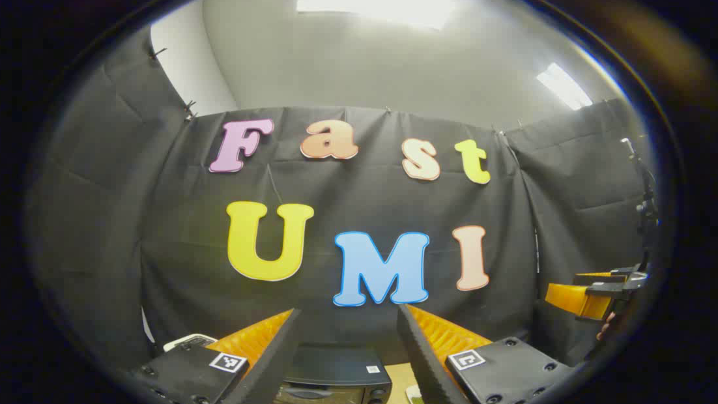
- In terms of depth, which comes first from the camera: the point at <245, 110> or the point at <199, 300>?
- Between the point at <245, 110> and the point at <199, 300>, the one more in the foreground is the point at <199, 300>.
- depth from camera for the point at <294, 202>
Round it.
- The z-distance from the camera to the point at <294, 202> is 80 cm.
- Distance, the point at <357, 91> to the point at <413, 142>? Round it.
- The direct distance between the point at <357, 91> and the point at <413, 142> works out to 180 cm.
